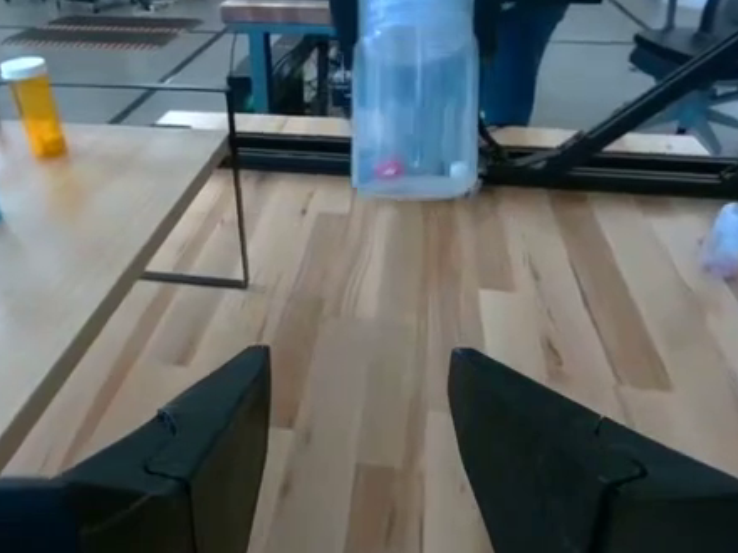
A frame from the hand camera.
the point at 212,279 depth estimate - 49.2 cm
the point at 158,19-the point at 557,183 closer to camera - the point at 557,183
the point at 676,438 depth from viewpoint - 37.6 cm
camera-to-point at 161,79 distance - 338.9 cm
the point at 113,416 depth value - 36.4 cm
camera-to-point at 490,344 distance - 44.0 cm
